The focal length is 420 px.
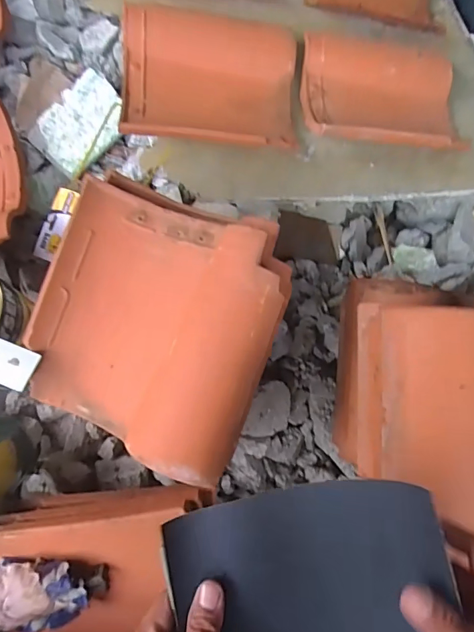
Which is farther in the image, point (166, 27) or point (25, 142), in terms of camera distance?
point (25, 142)

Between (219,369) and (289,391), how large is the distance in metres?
0.242

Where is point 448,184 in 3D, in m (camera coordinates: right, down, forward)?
(0.413, -0.257, 0.818)

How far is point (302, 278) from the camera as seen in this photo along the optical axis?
82.6 cm

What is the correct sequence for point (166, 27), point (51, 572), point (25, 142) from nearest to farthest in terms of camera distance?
point (51, 572) → point (166, 27) → point (25, 142)

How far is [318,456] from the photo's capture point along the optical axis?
0.803m

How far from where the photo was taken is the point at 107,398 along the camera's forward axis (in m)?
0.594

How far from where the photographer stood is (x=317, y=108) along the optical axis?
2.678 ft

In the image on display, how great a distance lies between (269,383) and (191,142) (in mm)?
448

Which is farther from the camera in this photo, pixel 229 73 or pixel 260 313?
pixel 229 73

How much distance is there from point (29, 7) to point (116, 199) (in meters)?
0.693

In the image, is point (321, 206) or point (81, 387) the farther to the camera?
point (321, 206)

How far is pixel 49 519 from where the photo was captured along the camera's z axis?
0.567m

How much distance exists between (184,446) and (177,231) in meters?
0.297

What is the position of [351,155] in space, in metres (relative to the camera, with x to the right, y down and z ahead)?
(0.227, -0.318, 0.832)

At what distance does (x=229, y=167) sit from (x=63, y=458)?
1.952 ft

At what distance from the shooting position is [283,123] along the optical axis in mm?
820

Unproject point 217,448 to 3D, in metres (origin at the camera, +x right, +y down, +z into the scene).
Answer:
(-0.023, 0.164, 0.521)

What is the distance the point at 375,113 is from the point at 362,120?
30mm

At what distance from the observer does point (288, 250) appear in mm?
841

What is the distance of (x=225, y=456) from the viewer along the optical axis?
0.533 meters

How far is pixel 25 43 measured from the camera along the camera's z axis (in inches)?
36.55

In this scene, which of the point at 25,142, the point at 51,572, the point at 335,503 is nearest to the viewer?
the point at 335,503
